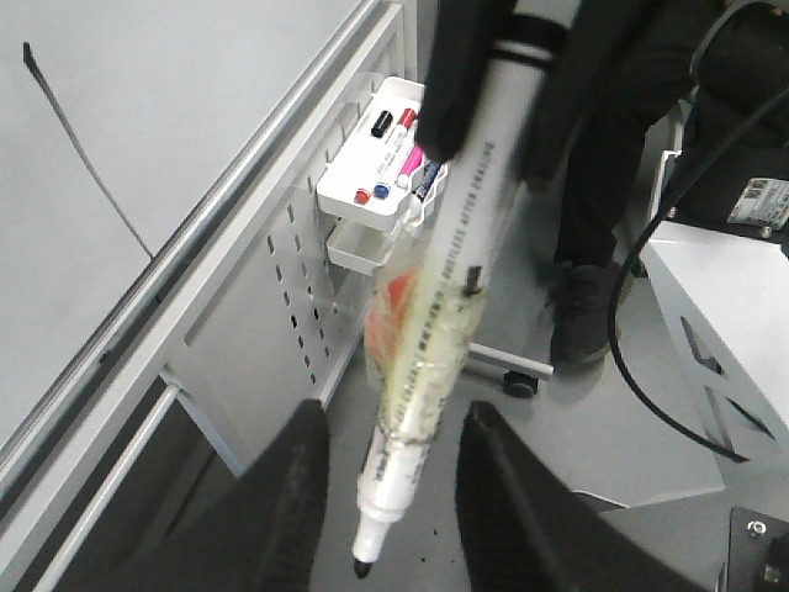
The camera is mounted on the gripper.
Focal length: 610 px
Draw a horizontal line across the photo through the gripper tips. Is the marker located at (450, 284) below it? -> No.
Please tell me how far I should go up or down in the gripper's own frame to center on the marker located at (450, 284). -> 1.0in up.
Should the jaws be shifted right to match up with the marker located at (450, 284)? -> Yes.
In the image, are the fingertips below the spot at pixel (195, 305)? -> Yes.
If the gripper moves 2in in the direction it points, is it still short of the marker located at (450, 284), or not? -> No.
